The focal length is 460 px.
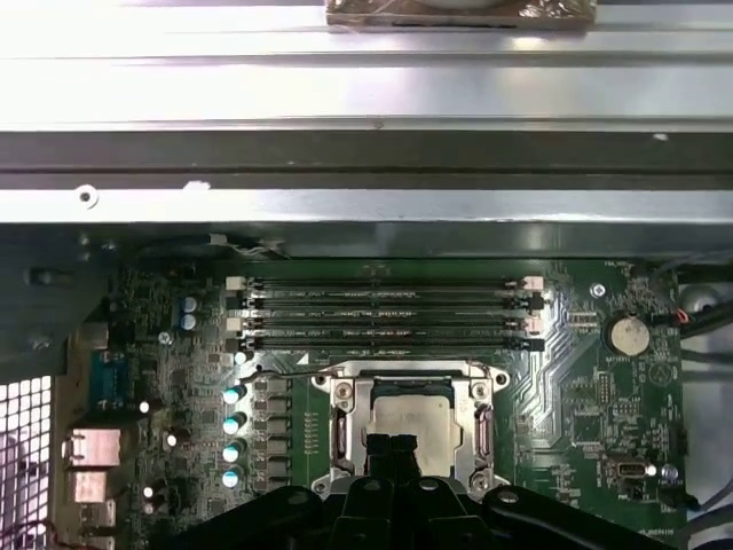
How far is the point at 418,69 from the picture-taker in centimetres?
27.2

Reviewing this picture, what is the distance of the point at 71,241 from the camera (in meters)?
0.17

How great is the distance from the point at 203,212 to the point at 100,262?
0.12 metres

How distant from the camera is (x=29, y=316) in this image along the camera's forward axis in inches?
6.22

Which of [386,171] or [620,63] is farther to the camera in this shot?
[620,63]

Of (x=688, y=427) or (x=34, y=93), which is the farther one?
(x=34, y=93)

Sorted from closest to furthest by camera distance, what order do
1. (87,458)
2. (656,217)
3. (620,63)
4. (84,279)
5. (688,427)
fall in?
(656,217)
(84,279)
(87,458)
(688,427)
(620,63)

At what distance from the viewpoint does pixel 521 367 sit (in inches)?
9.33

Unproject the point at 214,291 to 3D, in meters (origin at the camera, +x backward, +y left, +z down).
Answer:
(-0.240, 0.079, 0.006)

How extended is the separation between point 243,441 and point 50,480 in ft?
0.28

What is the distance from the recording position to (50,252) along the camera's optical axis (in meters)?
0.16

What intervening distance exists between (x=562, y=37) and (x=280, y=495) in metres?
0.29

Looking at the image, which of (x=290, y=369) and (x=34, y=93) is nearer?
(x=290, y=369)

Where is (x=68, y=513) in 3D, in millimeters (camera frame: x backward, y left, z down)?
(-209, 137, 109)

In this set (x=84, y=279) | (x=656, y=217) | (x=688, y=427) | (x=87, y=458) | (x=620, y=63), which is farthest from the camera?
(x=620, y=63)

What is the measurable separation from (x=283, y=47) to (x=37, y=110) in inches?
6.01

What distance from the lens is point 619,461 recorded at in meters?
0.23

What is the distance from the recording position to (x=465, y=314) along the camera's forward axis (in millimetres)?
237

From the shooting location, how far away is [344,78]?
0.27 m

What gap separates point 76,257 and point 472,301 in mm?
180

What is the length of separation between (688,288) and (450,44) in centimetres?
19.8

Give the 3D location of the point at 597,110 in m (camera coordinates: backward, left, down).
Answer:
(-0.269, -0.139, -0.101)

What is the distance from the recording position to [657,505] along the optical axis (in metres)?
0.23
